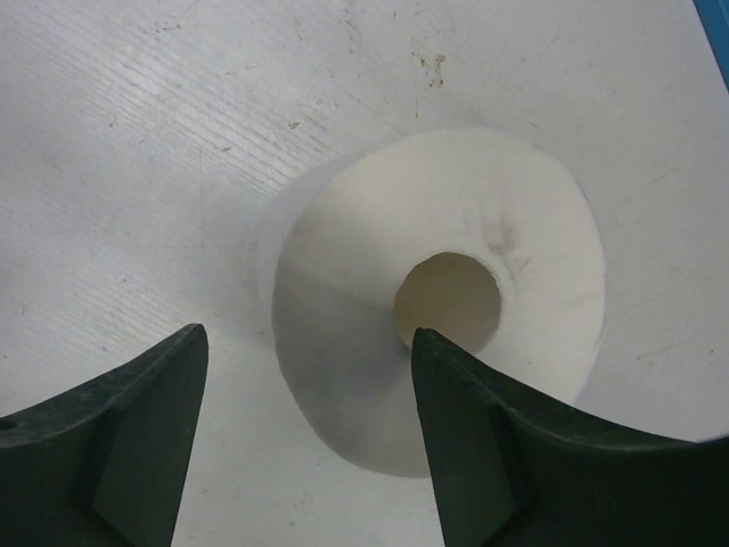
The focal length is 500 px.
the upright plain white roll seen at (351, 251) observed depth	14.4 cm
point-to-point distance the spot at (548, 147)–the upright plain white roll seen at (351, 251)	16.8 cm
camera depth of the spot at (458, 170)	14.8 cm
